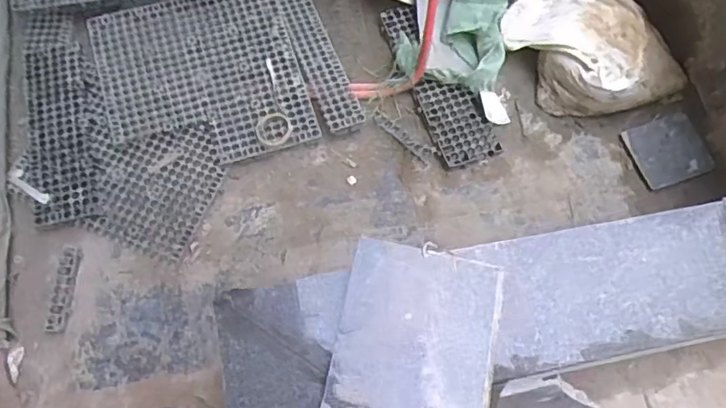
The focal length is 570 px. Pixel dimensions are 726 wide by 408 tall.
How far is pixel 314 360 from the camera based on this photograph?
710 mm

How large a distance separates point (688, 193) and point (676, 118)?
0.735 ft

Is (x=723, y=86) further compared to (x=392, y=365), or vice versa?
(x=723, y=86)

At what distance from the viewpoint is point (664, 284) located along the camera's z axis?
784mm

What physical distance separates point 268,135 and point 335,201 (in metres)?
0.241

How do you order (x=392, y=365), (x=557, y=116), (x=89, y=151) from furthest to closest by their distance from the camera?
(x=557, y=116) > (x=89, y=151) > (x=392, y=365)

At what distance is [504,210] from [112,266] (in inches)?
38.75

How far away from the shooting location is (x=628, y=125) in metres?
1.567

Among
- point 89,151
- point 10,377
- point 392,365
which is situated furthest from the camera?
point 89,151

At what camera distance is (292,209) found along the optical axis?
144.8 centimetres

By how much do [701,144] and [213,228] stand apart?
4.234ft

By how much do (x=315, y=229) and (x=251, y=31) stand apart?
58.6 cm

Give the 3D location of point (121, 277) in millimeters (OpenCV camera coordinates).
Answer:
(-583, 178, 1350)

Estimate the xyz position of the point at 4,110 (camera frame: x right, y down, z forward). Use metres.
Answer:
(-0.964, -0.250, 1.491)

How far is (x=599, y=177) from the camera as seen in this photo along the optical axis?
149.5 cm

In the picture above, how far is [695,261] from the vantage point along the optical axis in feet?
2.629

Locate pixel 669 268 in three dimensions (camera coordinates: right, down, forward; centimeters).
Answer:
(41.8, 8.7, 79.3)

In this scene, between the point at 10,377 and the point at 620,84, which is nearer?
the point at 10,377

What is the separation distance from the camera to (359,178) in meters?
1.482

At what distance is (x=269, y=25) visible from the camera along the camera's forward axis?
1.564m

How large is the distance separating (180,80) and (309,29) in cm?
38.5

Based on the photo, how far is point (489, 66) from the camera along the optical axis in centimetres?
153.9

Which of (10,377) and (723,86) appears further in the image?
(723,86)
